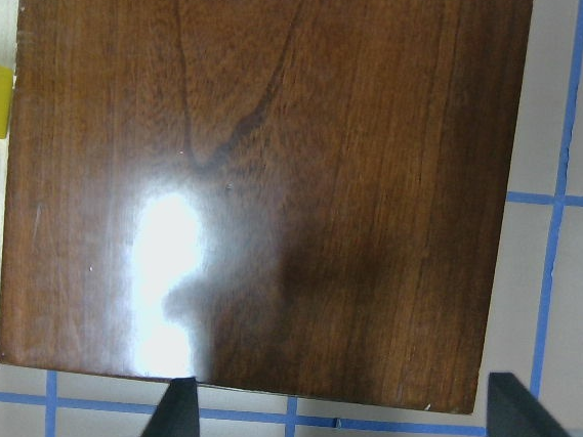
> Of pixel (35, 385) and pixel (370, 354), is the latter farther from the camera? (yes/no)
No
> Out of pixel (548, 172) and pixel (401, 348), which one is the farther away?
Pixel (548, 172)
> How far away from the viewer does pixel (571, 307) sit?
47.3 cm
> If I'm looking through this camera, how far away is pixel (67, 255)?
26.0 cm
